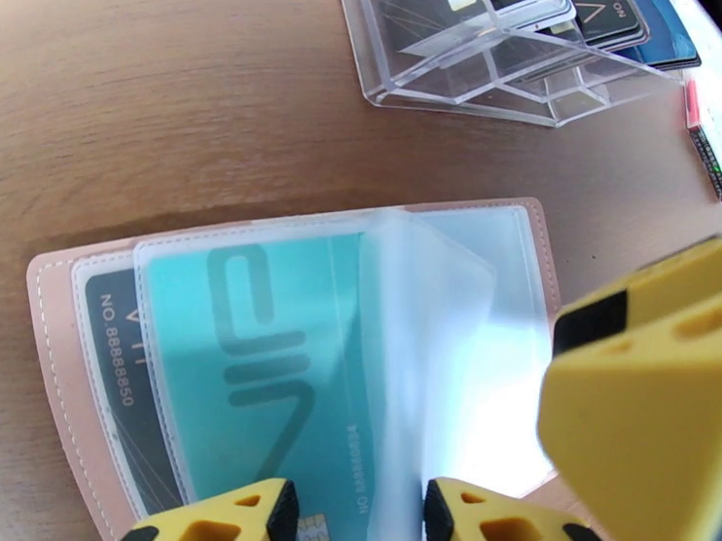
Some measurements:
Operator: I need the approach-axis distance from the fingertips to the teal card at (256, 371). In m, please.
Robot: approximately 0.016 m
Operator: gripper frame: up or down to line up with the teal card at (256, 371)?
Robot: up
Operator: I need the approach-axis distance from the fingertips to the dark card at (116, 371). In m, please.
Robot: approximately 0.005 m
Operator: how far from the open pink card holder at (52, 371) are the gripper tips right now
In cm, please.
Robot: approximately 8.6 cm
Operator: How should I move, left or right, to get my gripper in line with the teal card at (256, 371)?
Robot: left
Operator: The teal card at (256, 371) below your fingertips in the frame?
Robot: no
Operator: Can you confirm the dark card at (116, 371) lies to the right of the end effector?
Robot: no
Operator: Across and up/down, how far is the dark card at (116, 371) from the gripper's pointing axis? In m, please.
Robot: 0.061 m to the left, then 0.030 m up
